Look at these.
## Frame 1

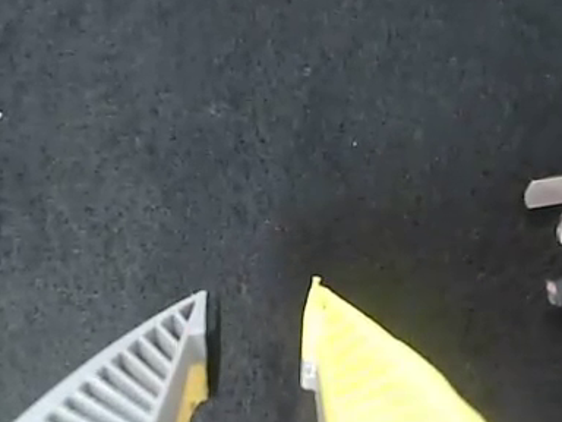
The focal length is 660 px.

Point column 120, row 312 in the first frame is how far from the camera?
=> ~14.8 cm
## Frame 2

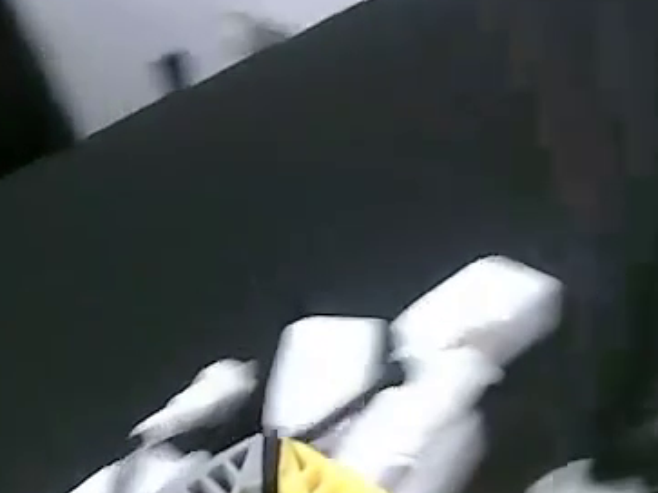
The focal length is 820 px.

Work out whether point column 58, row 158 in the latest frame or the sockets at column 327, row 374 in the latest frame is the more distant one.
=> point column 58, row 158 in the latest frame
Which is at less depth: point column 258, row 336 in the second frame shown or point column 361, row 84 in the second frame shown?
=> point column 258, row 336 in the second frame shown
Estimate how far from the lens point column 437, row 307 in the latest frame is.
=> ~28.8 cm
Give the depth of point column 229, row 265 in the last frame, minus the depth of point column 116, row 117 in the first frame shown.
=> 21.7 cm
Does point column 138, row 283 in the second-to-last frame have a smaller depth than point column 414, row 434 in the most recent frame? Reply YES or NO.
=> YES
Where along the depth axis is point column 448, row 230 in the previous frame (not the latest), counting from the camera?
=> ~14.3 cm
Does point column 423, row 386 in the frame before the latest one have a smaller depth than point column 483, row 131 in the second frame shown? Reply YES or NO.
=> YES
